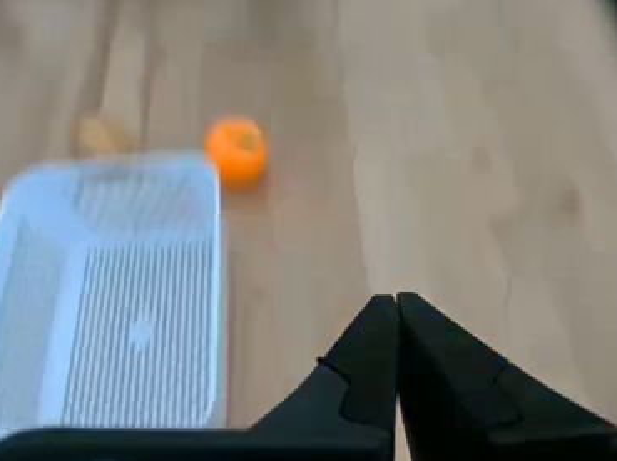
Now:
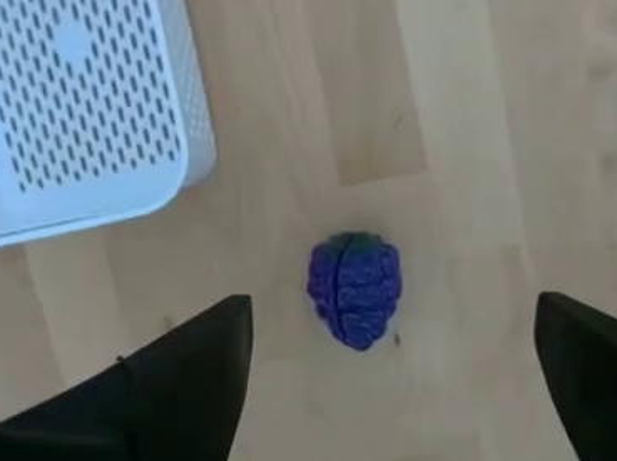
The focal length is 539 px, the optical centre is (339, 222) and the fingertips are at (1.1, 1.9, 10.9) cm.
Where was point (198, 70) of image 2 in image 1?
[226, 352]
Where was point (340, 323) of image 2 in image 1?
out of view
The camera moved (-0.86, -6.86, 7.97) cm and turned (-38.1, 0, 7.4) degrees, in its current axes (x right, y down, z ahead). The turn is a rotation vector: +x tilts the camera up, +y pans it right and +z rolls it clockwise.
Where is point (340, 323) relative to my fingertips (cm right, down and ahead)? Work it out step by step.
Same point in image 1: out of view, so can't triangulate
Estimated depth ≈ 26.6 cm
Right of the camera = (x - centre x) × depth / focal length = (340 - 339) × 26.6 / 539 = 0.0 cm
Down from the camera = (y - centre y) × depth / focal length = (323 - 222) × 26.6 / 539 = 5.0 cm
Offset = (right, down, depth) - fingertips = (0.0, 5.0, 26.6) - (1.1, 1.9, 10.9) = (-1.1, 3.1, 15.7) cm
Would the fingertips close on that exact spot? no
